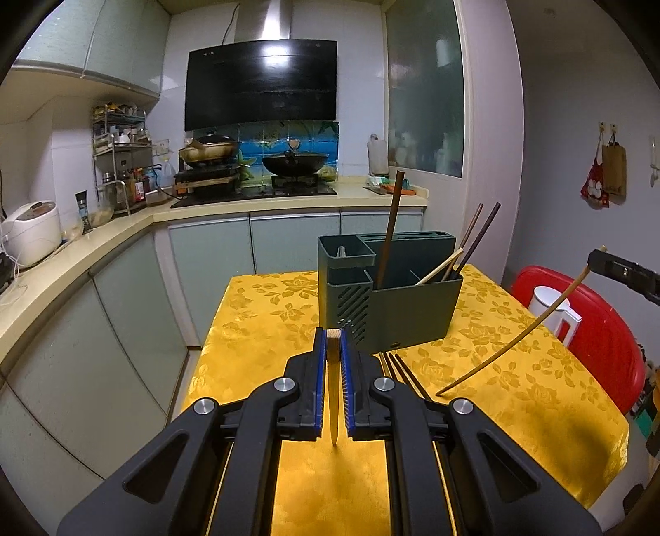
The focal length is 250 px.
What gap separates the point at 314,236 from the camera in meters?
1.031

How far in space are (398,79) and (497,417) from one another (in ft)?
5.099

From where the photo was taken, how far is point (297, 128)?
1302mm

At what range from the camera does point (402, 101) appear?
3.642 feet

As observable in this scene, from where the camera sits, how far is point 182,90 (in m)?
1.040

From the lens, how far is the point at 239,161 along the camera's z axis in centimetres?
133.1

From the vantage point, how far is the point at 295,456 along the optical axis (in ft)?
0.720

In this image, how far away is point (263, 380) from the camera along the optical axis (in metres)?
0.318

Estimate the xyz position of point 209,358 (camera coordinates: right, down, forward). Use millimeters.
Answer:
(-184, 130, 347)

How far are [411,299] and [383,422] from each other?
28.9cm

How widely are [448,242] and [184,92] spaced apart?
5.358 ft

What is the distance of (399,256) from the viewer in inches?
13.75

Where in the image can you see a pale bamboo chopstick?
(333,396)

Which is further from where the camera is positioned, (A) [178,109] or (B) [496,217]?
(A) [178,109]

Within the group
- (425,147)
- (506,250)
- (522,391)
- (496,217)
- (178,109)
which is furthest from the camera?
(178,109)

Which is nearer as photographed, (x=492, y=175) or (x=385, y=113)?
(x=492, y=175)

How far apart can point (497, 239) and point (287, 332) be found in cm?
91.9

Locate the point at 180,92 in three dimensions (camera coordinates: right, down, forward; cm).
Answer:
(-89.5, -109.6, 104.1)
